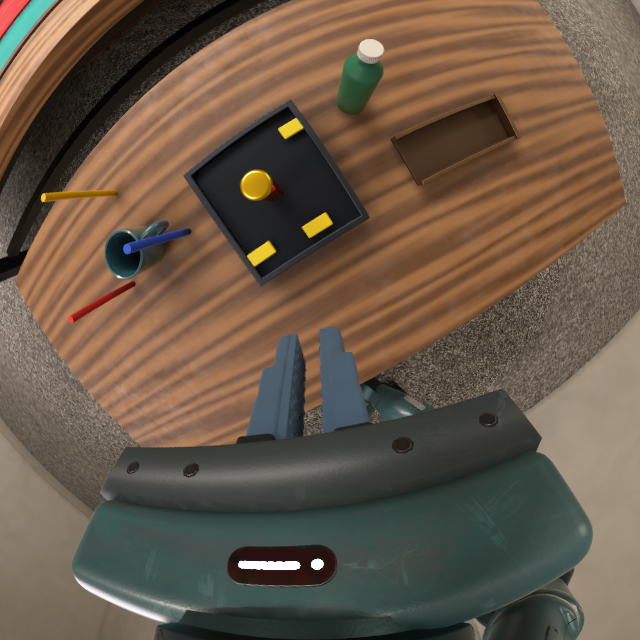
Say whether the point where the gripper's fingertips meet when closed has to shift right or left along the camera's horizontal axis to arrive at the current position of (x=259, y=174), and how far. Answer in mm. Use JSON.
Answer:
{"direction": "left", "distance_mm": 54}

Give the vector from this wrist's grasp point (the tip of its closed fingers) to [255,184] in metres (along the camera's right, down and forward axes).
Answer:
(-0.058, -0.144, 0.094)

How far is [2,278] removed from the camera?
2.858 ft

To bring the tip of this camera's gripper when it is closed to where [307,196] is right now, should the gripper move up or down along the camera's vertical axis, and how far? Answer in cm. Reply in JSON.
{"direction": "up", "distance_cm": 18.9}

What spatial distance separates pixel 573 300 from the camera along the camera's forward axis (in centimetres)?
132.8

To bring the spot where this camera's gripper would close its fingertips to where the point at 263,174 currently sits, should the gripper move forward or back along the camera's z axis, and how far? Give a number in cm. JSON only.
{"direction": "forward", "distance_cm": 9.1}

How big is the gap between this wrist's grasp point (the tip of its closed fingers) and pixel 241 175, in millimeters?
322

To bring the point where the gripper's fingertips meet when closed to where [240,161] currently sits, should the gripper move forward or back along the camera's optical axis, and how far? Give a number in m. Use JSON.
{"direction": "forward", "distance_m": 0.199}

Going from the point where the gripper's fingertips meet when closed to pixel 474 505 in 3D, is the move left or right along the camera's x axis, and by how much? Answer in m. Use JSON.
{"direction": "right", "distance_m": 0.031}

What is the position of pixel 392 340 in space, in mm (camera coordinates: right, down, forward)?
(135, 38, 516)

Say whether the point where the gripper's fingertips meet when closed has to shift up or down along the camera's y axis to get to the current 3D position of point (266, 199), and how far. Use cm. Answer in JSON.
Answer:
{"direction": "up", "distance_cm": 15.8}

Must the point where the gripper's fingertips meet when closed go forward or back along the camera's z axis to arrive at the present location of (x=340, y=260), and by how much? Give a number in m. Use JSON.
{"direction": "forward", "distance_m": 0.305}

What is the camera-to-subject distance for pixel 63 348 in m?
0.512

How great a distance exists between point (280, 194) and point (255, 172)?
0.368 feet

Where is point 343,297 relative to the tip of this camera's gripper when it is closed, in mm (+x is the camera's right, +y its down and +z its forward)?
(44, -53, 330)

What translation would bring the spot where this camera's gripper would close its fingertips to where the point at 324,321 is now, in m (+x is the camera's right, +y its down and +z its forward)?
(0.012, -0.012, 0.346)

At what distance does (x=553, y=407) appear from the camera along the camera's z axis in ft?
4.981

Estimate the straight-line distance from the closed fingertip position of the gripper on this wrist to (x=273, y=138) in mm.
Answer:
335

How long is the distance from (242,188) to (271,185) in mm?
28
